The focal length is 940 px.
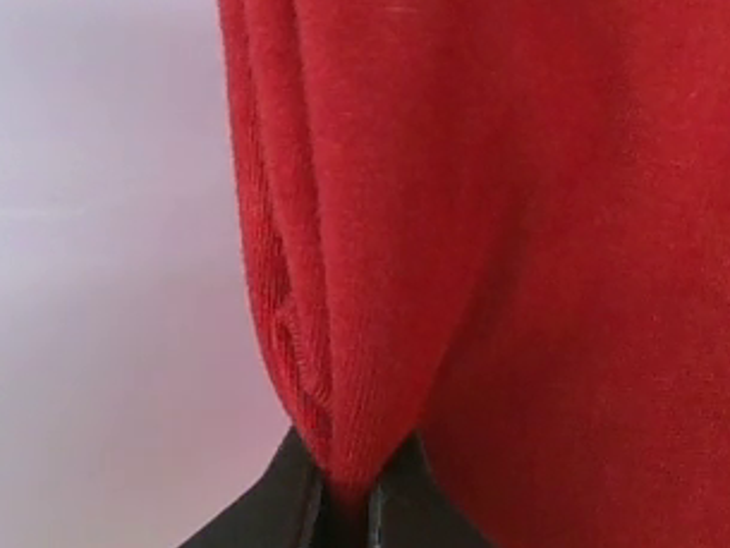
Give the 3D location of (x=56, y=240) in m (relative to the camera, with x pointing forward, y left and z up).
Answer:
(0.182, 0.059, 0.006)

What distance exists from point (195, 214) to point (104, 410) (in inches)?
1.84

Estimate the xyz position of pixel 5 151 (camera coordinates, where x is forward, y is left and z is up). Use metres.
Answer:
(0.176, 0.066, 0.022)

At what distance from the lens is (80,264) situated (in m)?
0.19

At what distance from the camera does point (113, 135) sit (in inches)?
7.39

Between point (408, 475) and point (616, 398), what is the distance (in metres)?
0.06

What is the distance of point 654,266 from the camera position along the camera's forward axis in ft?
0.53

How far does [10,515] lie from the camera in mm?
188

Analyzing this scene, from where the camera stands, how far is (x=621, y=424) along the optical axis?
158mm

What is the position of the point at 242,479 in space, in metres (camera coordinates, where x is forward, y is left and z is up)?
(0.246, 0.032, -0.054)

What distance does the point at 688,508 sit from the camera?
156 millimetres

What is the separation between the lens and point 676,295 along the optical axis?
0.16 m

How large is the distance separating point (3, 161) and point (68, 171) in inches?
0.47

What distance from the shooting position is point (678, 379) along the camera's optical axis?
6.28 inches

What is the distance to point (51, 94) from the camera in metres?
0.18

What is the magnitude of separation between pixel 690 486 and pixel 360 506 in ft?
0.26
